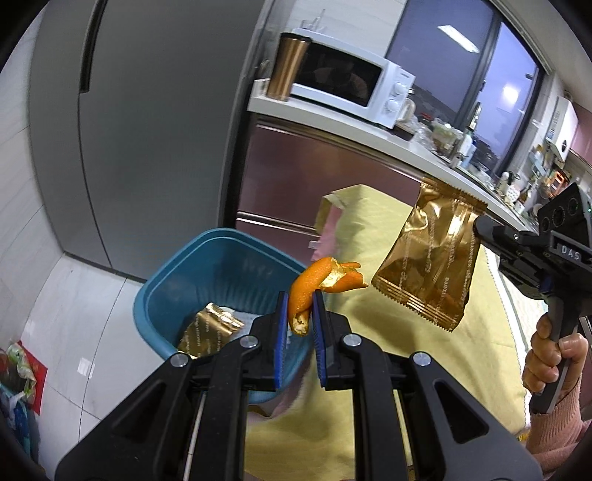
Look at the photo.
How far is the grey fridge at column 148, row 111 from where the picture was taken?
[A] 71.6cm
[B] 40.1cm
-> B
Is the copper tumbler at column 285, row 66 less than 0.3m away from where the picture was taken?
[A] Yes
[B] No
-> B
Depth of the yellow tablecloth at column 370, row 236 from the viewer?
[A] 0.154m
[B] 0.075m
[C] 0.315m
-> C
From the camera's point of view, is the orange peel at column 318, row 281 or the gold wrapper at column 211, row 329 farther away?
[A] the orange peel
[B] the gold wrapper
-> B
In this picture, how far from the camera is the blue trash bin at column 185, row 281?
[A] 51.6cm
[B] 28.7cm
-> B
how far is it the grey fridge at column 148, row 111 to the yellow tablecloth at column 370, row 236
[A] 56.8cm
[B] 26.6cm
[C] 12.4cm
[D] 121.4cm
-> A
